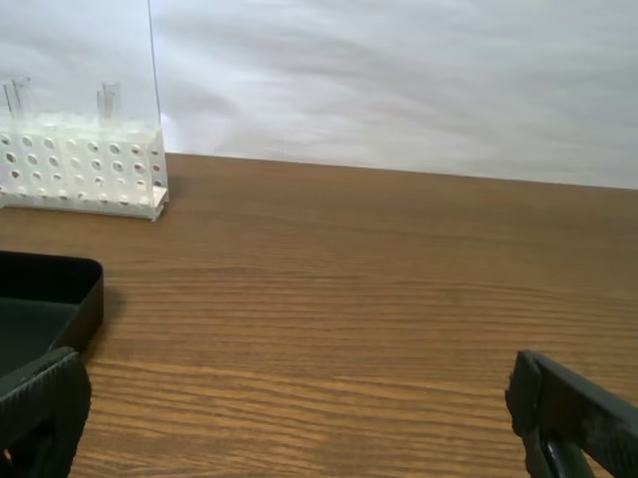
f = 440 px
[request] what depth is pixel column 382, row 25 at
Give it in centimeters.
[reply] 54.1 centimeters, roughly.
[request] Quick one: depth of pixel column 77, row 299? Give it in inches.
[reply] Somewhere near 13.1 inches.
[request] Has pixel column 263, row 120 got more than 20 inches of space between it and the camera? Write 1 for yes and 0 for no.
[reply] 1
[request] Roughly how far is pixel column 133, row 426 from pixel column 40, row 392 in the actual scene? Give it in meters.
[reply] Close to 0.209 meters.
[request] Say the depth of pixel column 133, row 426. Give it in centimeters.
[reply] 26.0 centimeters or so.
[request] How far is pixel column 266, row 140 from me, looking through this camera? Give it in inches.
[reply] Its depth is about 24.3 inches.
